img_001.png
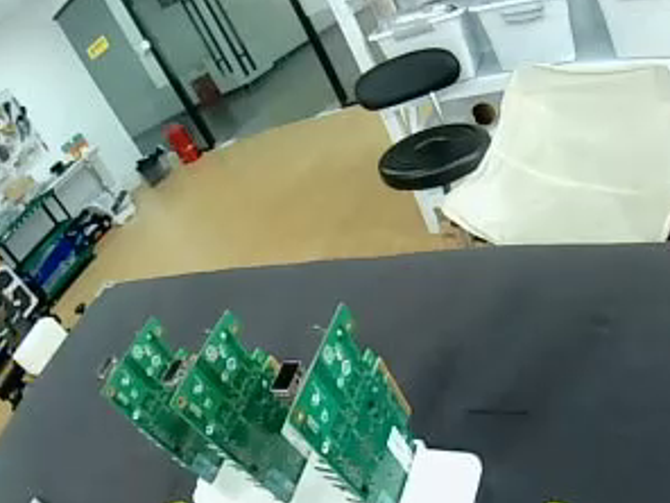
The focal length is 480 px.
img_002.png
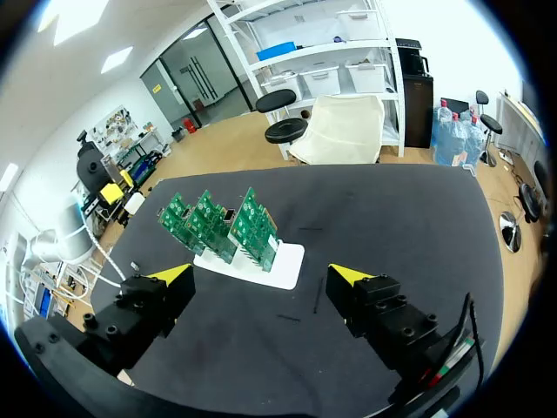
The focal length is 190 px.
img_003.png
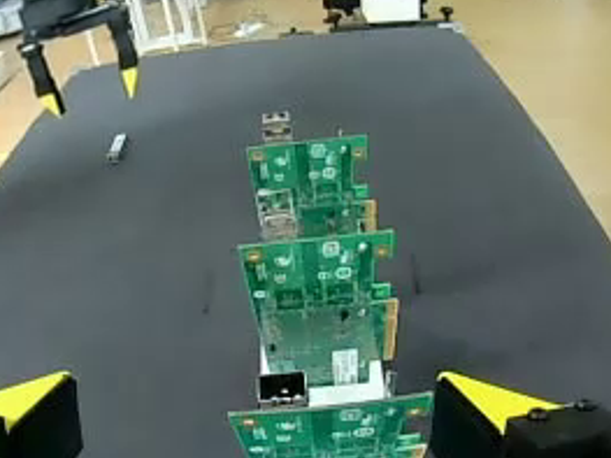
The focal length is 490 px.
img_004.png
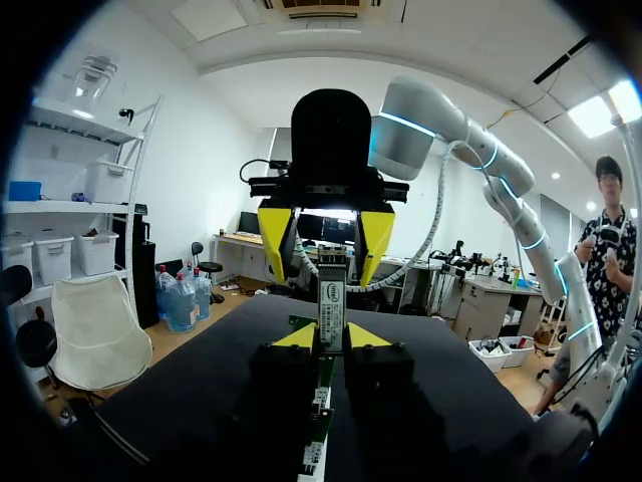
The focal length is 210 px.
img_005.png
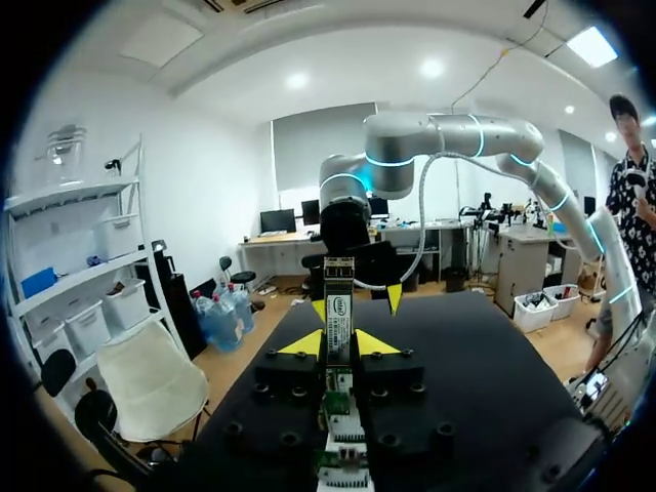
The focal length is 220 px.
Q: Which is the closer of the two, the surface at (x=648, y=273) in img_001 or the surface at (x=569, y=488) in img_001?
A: The surface at (x=569, y=488) in img_001.
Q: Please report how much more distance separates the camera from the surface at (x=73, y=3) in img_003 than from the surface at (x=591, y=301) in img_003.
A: Around 7.8 centimeters.
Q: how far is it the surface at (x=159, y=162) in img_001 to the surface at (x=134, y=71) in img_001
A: Around 94.6 centimeters.
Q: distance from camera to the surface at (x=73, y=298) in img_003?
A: Around 38.8 centimeters.
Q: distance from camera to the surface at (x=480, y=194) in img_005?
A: Around 246.9 centimeters.
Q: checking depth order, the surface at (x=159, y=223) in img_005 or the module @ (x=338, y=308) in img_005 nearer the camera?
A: The module @ (x=338, y=308) in img_005.
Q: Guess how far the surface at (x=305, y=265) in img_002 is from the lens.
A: Around 27.8 centimeters.
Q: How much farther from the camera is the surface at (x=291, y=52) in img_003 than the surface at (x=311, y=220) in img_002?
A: 38.4 centimeters.
